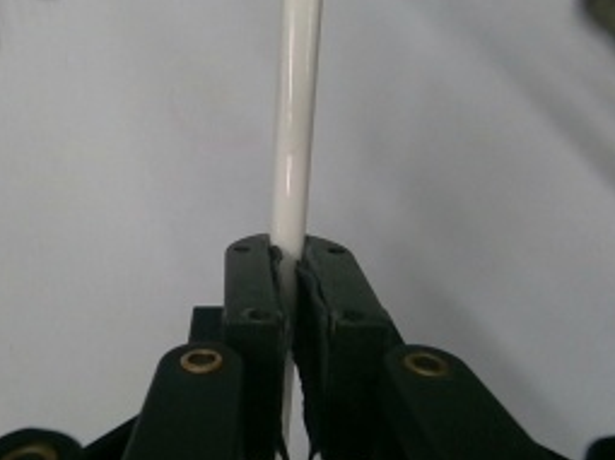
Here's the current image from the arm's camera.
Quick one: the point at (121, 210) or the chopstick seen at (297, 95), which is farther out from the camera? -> point at (121, 210)
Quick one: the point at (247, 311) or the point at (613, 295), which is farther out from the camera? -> point at (613, 295)
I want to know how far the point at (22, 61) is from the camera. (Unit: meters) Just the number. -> 0.178
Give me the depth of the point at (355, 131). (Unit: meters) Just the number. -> 0.172
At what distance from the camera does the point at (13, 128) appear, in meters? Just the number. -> 0.172
